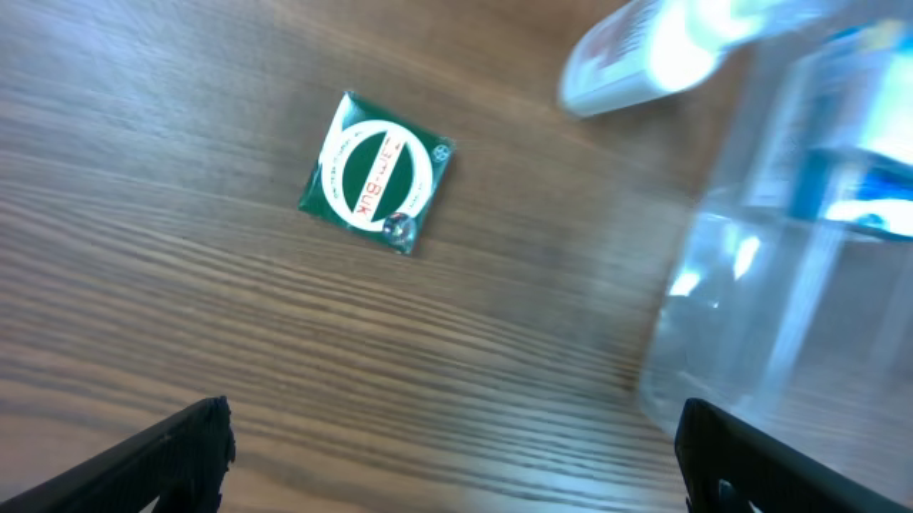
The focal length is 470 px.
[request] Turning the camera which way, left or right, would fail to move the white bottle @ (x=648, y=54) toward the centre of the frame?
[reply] left
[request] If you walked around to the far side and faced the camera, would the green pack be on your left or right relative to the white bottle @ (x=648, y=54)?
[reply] right
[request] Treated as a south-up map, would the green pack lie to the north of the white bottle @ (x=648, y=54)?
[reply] yes
